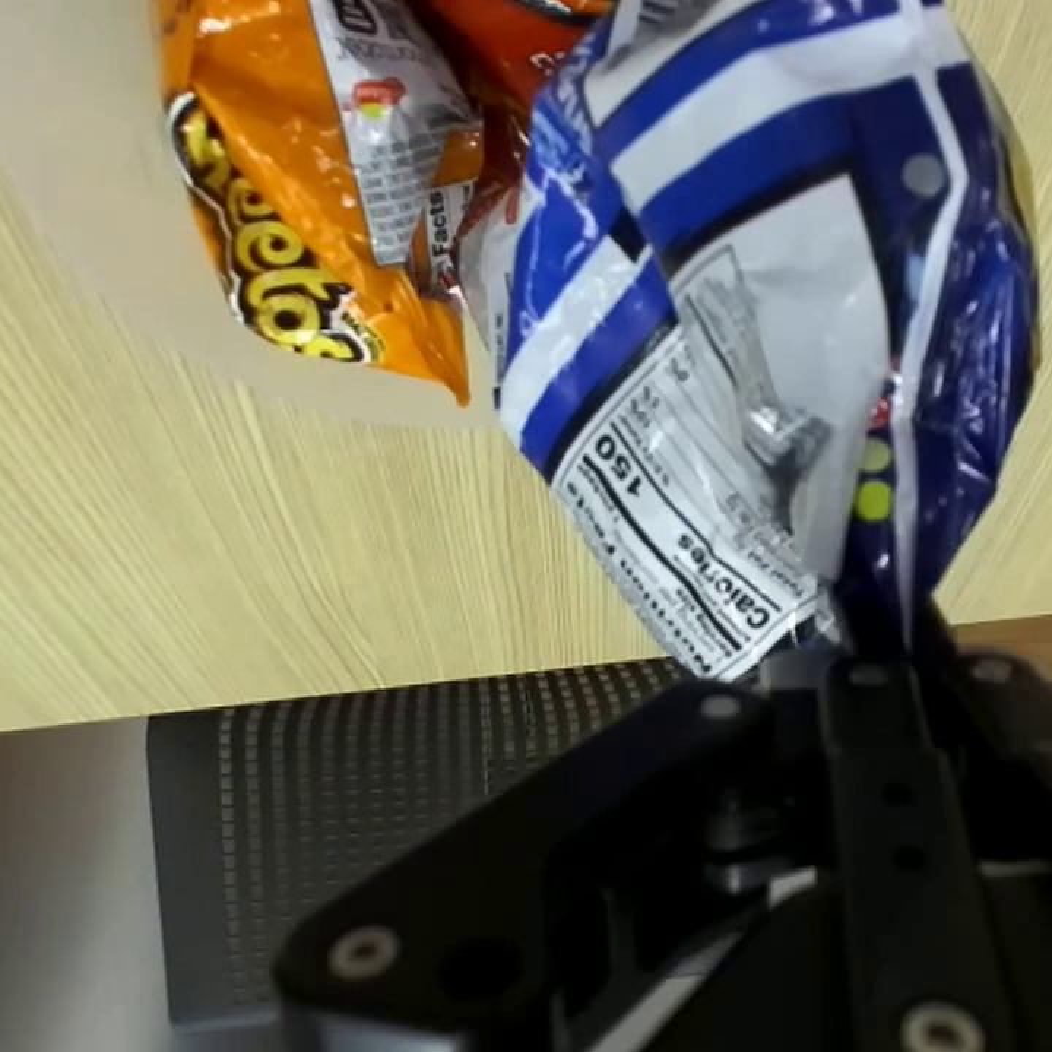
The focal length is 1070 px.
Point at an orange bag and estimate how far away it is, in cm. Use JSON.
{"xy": [319, 111], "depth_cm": 20.7}
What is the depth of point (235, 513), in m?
0.493
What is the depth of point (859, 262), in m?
0.121
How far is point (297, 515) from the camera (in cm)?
50.2
